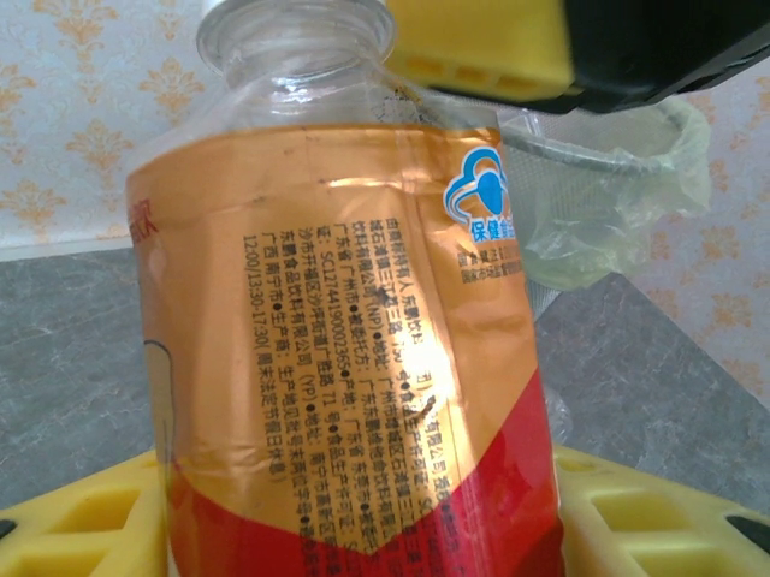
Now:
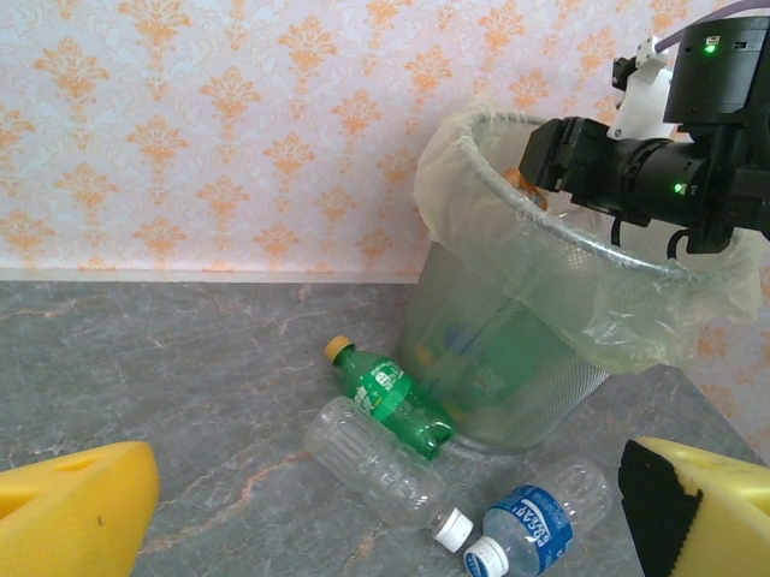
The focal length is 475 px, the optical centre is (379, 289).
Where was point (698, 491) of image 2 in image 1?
on the gripper
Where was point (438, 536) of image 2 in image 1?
hidden
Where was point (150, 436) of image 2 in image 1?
[47, 439]
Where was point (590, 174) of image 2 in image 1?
moved
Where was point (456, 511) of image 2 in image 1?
hidden
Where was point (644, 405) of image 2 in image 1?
[594, 319]
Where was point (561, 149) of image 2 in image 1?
hidden
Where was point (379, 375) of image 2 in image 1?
hidden
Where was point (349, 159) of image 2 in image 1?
hidden
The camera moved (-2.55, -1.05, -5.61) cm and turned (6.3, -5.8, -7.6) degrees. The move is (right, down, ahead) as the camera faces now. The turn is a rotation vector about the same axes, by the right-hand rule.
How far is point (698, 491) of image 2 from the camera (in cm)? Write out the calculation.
In image 1: it moves with the camera, so can't triangulate
Depth by eye ~ 7.0 cm
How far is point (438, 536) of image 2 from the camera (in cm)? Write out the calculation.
In image 1: hidden, so can't triangulate
Depth by eye ~ 39.6 cm
